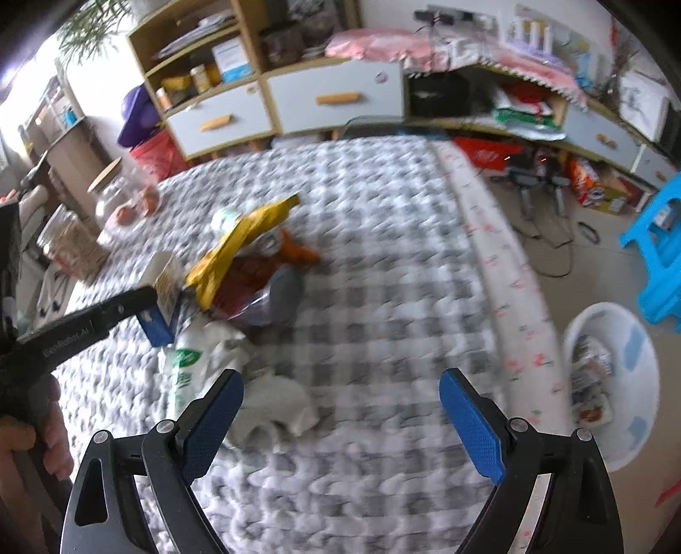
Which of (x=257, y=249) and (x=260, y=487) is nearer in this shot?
(x=260, y=487)

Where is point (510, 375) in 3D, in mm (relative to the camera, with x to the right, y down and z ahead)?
(136, 61, 174)

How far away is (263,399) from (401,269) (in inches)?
6.23

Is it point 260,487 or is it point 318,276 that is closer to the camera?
point 260,487

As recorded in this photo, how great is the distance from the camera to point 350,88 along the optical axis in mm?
537

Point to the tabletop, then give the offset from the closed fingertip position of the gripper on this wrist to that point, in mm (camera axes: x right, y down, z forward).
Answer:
[382, 263], offset (36, -70, 107)

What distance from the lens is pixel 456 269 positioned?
0.728 feet

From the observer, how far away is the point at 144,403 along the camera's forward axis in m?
0.19

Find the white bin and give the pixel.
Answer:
(612, 383)

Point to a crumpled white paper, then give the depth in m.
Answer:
(276,410), 0.164 m

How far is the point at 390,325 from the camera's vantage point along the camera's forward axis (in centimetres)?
20.6

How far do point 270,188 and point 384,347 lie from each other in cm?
26.2

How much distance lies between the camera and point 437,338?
0.638 ft

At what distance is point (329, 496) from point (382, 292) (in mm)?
168

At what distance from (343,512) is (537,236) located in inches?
31.62

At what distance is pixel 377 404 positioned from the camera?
0.581 ft

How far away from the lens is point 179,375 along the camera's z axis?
17.2 centimetres

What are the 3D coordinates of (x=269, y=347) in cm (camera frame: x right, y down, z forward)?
(-6.1, 4.0, 21.2)

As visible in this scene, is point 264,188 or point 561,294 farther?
point 561,294

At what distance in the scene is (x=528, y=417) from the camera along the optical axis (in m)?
0.15
